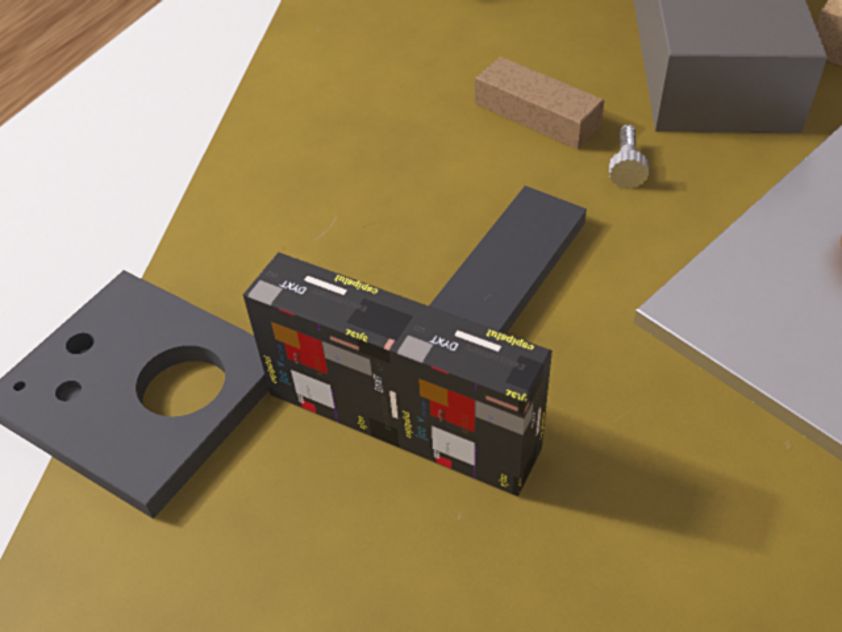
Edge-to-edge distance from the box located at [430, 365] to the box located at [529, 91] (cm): 17.7
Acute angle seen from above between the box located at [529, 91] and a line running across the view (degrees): 38
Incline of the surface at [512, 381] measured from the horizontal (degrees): 0
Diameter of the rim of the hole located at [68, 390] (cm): 1.0
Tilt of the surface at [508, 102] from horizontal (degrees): 90
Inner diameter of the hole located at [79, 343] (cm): 1.2
